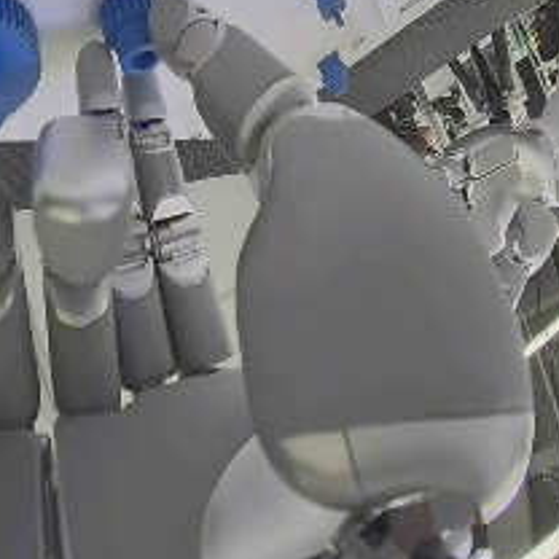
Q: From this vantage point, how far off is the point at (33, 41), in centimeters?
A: 8.3cm
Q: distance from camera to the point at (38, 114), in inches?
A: 5.2in
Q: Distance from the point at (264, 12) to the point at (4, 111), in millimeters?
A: 124mm
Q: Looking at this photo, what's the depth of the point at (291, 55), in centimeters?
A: 21.6cm
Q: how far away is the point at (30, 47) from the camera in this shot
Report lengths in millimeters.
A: 81mm
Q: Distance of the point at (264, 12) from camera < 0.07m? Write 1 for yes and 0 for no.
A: 0
